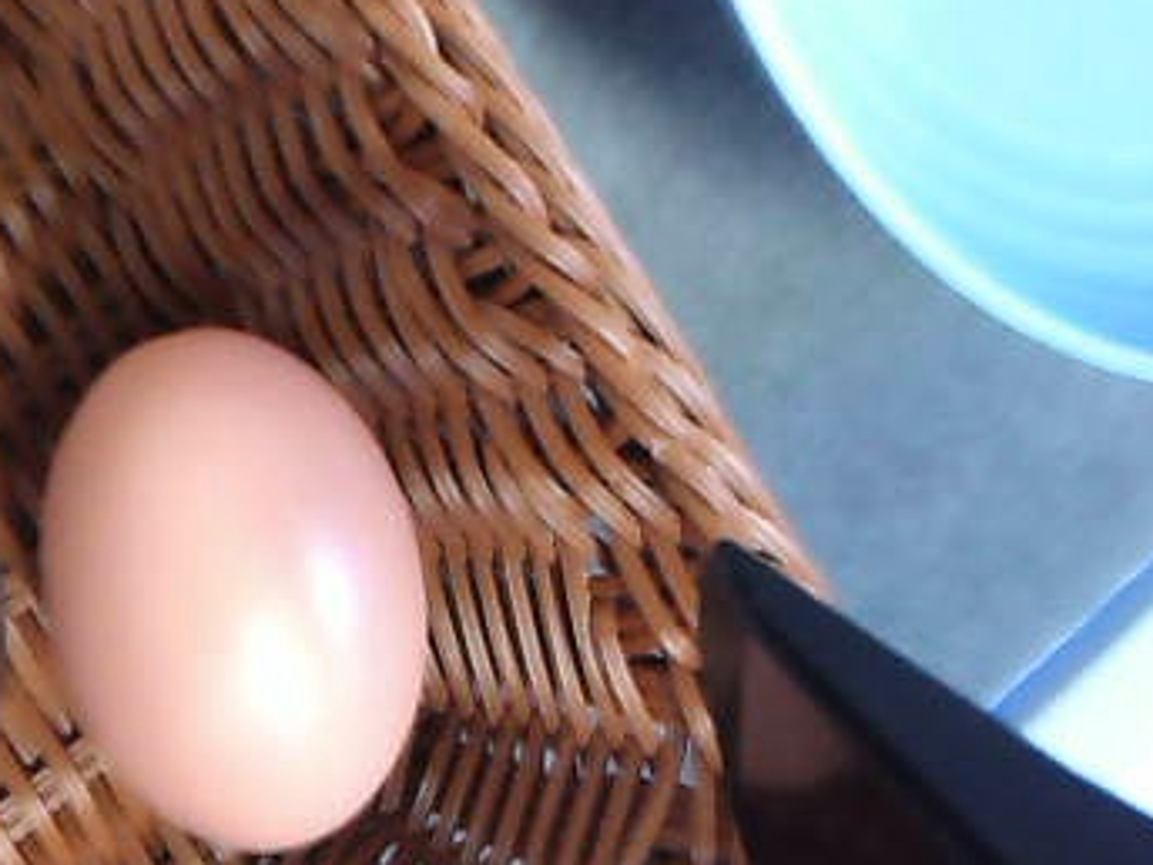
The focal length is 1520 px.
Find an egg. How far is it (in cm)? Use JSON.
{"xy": [232, 551], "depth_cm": 17.1}
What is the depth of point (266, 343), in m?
0.188
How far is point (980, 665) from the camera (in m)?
0.261
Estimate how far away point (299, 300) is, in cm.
19.4
